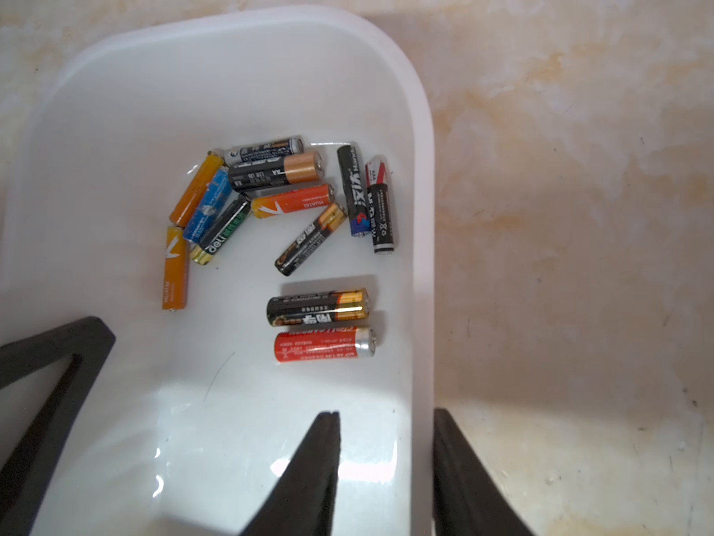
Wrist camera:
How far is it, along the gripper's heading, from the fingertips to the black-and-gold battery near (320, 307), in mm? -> 59 mm.
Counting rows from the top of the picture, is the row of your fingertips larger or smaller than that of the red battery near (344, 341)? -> Larger.
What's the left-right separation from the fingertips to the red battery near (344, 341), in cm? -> Left by 1.7 cm.
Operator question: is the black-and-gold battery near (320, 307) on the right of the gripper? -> No.
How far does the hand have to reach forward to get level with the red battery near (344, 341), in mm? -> 48 mm.
